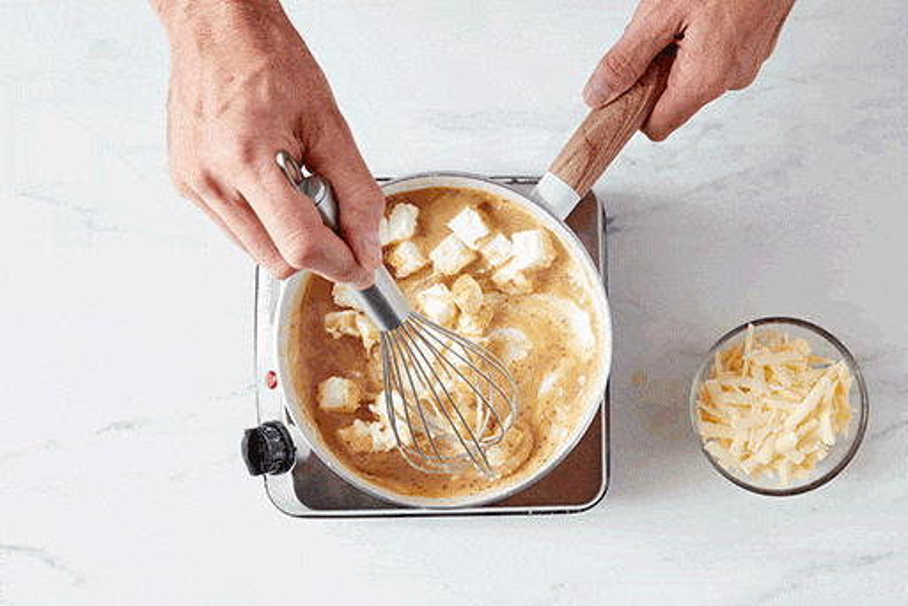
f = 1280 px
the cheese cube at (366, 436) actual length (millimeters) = 34
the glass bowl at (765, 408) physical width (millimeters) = 103
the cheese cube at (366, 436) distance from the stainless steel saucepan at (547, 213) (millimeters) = 165
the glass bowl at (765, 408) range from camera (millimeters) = 732
